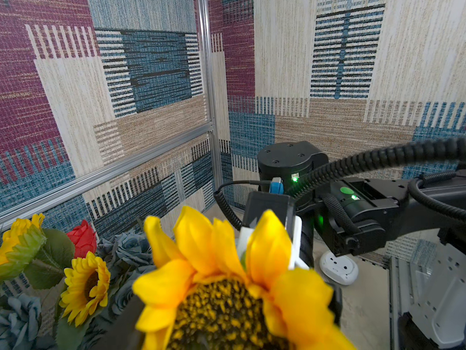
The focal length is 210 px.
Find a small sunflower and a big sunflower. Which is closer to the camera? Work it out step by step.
Small sunflower: pixel (88, 276), depth ≈ 27.6 cm
Big sunflower: pixel (214, 305), depth ≈ 6.6 cm
Depths: 6.6 < 27.6
Answer: big sunflower
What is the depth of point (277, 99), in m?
0.743
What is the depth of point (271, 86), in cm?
73.8
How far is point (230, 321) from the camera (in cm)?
6.3
